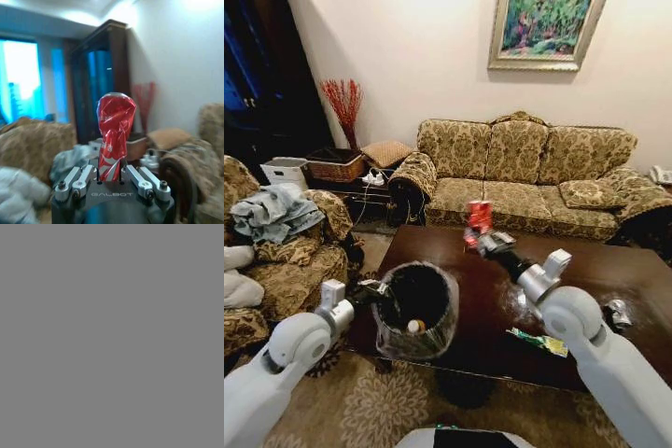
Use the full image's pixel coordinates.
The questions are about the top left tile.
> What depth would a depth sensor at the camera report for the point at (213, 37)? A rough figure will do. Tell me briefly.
1.8 meters.
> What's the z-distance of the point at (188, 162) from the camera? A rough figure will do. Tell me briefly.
I'd say 1.3 meters.
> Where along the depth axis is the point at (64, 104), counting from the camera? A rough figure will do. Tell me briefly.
Somewhere near 3.7 meters.
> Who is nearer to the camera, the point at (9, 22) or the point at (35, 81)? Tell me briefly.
The point at (9, 22) is closer to the camera.
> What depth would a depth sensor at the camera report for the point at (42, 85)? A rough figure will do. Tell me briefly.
Estimated at 3.4 meters.
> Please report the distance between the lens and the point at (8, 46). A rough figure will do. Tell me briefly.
Estimated at 3.1 meters.
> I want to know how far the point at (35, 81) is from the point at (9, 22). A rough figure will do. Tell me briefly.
Best guess: 1.0 meters.
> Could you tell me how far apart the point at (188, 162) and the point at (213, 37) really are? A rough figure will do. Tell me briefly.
1.2 meters
